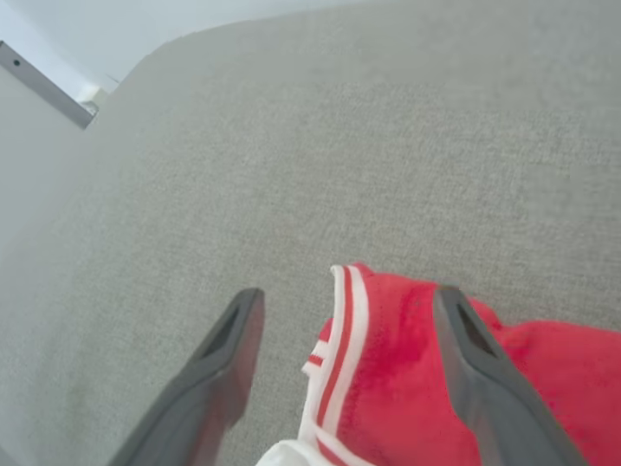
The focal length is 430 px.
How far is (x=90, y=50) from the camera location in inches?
39.92

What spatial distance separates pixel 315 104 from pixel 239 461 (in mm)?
252

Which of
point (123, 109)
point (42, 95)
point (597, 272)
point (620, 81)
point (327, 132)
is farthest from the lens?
point (42, 95)

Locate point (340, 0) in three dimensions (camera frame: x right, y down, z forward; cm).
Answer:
(4.3, -30.6, 60.2)

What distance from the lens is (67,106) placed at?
3.867ft

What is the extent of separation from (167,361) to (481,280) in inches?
8.14

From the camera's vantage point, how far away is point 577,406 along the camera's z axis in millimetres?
128

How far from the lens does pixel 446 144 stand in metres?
0.25

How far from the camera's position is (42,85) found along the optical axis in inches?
44.86

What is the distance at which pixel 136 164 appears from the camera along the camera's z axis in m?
0.44

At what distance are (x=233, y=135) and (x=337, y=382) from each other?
254 millimetres

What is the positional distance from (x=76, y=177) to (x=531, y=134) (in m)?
0.47

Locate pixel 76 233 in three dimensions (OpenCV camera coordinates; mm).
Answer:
(-221, 2, 436)

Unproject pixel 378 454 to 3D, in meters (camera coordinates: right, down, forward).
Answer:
(0.026, 0.086, 0.155)

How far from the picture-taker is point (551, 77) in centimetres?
24.3

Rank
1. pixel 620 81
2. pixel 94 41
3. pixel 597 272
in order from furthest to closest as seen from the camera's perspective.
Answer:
1. pixel 94 41
2. pixel 620 81
3. pixel 597 272

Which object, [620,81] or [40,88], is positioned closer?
[620,81]

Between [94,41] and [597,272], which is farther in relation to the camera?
[94,41]

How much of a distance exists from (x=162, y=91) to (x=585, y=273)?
46.6 centimetres

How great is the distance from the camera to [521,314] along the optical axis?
17.8 centimetres

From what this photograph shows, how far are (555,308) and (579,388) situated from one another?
48mm

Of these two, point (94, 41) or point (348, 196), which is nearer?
point (348, 196)

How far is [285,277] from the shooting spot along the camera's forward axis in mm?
261
